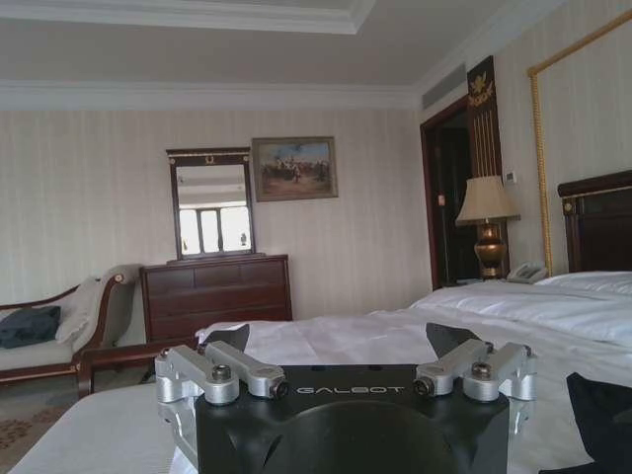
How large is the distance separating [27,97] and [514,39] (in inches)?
152.46

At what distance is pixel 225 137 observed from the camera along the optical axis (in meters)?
3.632

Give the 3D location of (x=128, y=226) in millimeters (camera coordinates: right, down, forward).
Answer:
(-1671, -144, 3421)

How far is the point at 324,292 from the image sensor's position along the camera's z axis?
12.525ft

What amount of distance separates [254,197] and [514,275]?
7.541 ft

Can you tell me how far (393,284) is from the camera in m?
3.985

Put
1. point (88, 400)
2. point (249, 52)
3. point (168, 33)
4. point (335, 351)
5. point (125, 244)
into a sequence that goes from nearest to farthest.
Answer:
point (335, 351), point (88, 400), point (168, 33), point (249, 52), point (125, 244)

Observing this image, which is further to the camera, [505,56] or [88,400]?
[505,56]

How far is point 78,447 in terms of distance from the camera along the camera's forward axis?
105.8cm

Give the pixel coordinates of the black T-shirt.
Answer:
(604,426)

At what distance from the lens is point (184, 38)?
2.753m

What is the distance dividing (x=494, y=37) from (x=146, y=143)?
2.985 metres

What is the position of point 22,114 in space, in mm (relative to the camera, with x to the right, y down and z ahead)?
(-2490, -1085, 3246)

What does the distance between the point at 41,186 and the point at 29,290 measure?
34.91 inches

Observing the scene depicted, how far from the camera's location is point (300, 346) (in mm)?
1221

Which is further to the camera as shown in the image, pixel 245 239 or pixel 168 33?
pixel 245 239

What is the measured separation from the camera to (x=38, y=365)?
264.0 centimetres

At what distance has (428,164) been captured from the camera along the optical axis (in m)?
3.955
